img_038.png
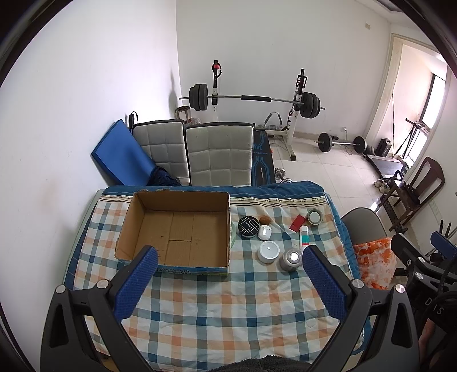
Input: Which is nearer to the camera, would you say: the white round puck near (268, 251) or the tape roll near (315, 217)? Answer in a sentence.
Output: It looks like the white round puck is nearer.
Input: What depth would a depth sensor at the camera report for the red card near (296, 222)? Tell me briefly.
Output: 604 millimeters, roughly.
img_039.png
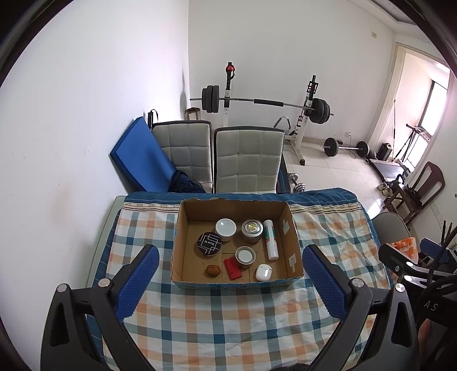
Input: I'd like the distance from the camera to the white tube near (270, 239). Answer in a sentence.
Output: It's roughly 524 millimeters from the lens.
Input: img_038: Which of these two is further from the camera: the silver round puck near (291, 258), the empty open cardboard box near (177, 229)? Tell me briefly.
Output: Looks like the empty open cardboard box.
